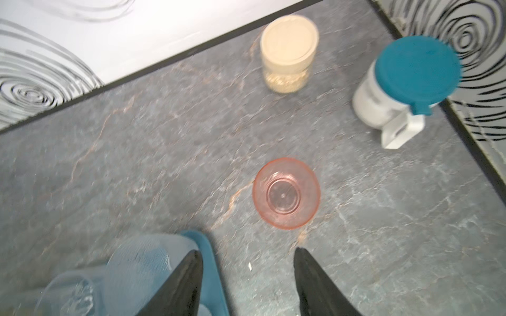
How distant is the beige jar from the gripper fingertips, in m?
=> Distance is 0.260 metres.
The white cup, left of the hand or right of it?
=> Confirmed: right.
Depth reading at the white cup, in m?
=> The depth is 0.229 metres.
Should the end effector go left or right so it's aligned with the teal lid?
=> The answer is right.
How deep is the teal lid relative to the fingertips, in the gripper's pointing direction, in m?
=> Roughly 0.156 metres.
